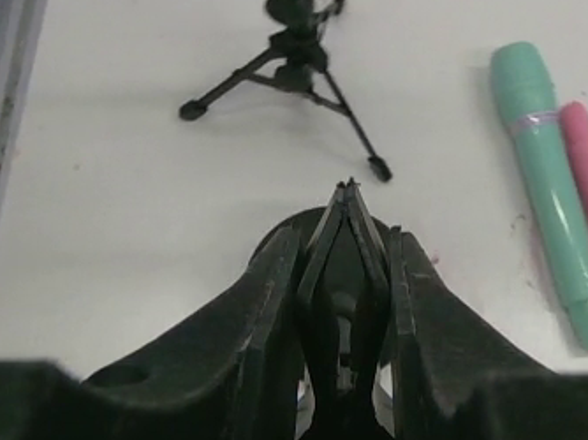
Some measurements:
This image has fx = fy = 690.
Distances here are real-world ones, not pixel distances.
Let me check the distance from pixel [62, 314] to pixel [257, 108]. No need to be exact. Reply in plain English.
Looks like 203 millimeters.
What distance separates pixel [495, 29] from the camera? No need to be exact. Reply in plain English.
558 millimeters.
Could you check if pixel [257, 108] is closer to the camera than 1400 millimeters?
yes
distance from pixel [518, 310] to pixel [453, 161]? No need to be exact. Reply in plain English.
About 123 millimeters.
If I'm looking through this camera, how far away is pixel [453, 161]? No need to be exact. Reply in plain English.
That's 526 millimeters.
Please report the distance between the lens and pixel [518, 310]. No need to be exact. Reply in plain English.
I'd estimate 492 millimeters.
